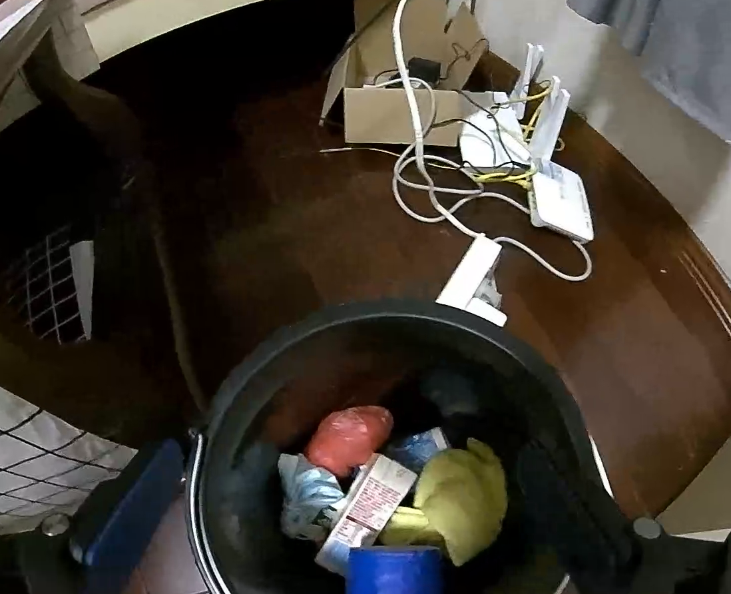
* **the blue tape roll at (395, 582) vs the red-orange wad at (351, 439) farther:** The red-orange wad.
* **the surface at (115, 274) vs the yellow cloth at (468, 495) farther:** The surface at (115, 274).
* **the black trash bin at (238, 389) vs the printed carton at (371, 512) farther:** The printed carton.
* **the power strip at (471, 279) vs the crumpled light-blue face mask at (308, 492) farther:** The power strip.
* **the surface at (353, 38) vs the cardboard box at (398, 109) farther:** The surface at (353, 38).
